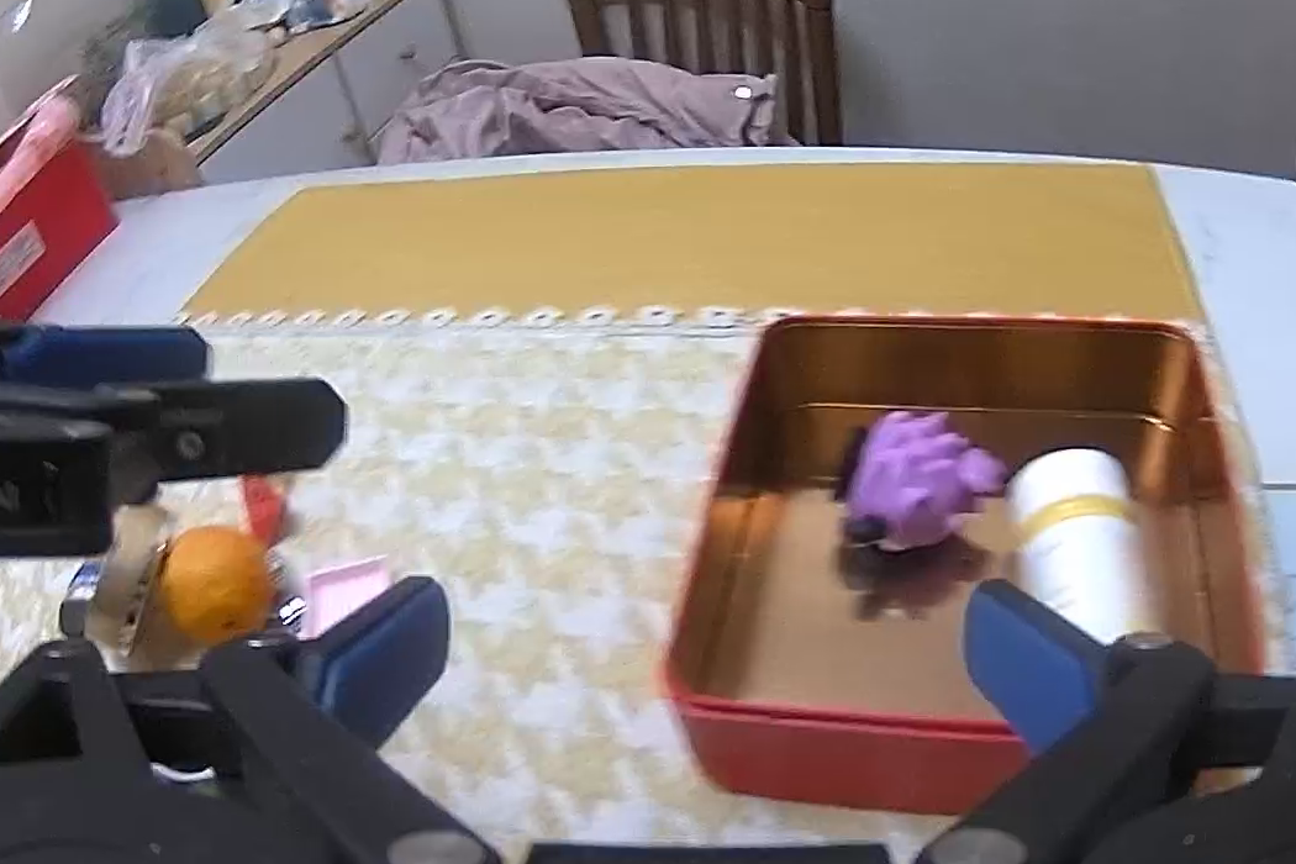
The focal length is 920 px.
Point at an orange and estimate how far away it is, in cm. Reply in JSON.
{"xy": [220, 568], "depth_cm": 35.3}
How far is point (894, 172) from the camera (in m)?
0.583
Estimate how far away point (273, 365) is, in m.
0.541
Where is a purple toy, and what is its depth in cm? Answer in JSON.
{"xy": [912, 479], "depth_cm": 32.9}
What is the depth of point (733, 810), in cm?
29.0
